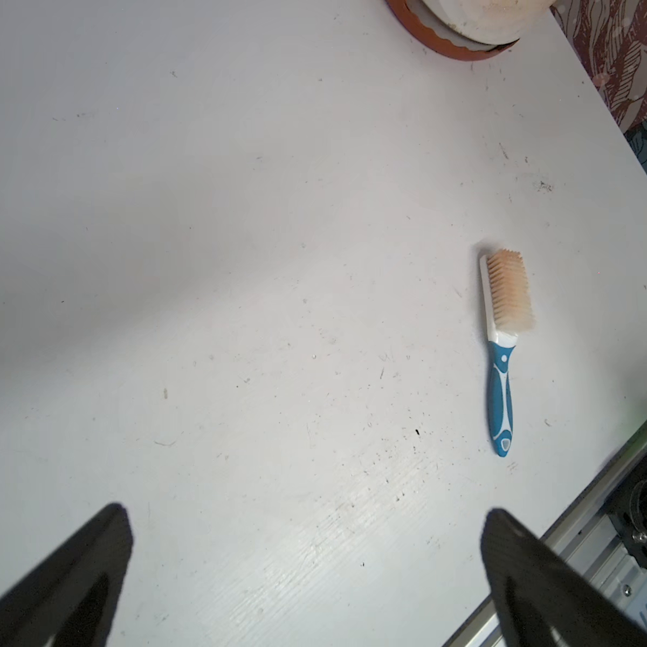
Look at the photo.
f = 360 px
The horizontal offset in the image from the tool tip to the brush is 19.6 centimetres to the right.
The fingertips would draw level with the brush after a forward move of 28.0 centimetres.
